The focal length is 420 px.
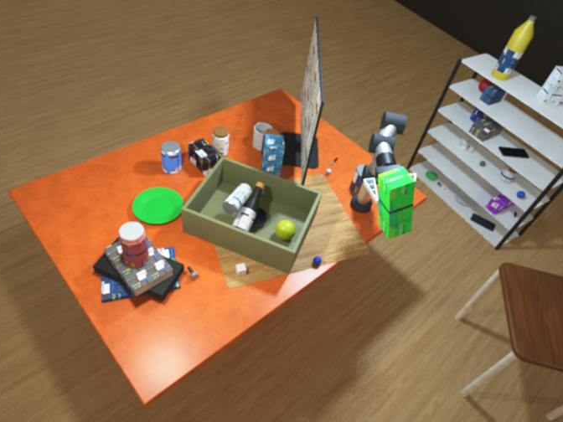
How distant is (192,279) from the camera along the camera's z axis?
1.331m

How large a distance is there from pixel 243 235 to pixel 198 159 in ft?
1.493

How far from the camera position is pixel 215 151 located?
1.648 metres

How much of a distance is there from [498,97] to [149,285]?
2.068 m

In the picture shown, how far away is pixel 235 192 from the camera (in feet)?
4.640

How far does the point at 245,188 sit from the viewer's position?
1.446m

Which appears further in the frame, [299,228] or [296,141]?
[296,141]

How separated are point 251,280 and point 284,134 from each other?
30.69 inches

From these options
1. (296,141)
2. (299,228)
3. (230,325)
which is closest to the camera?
(230,325)

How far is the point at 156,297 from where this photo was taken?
4.129 ft

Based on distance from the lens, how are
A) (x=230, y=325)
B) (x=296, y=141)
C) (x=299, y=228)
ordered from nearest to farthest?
(x=230, y=325) → (x=299, y=228) → (x=296, y=141)

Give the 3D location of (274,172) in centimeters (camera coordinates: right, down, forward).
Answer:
(-2.8, -14.6, 161.1)

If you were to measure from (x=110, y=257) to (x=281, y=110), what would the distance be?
3.645 ft

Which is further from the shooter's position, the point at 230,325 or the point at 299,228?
the point at 299,228

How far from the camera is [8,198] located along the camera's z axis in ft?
7.308

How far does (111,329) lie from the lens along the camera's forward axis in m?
1.199

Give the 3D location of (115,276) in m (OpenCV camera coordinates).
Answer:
(-0.501, 0.198, 1.263)

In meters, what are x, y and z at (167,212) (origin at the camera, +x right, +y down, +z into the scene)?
(-0.411, 0.004, 1.507)

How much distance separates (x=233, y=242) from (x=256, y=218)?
176 mm

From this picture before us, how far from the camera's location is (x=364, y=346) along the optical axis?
1.938 m

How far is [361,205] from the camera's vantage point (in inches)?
63.69

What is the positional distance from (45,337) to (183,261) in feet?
2.820
